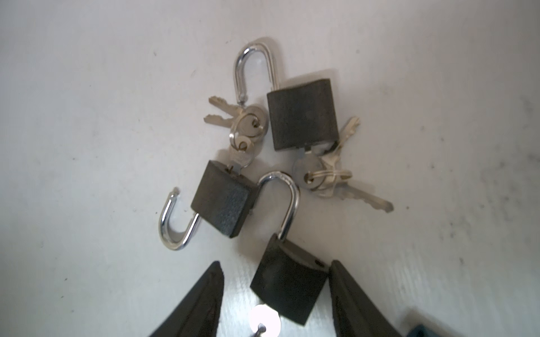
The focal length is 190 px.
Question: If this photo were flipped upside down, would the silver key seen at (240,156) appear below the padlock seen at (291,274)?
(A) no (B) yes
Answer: B

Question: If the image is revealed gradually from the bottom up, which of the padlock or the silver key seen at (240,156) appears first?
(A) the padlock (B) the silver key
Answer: A

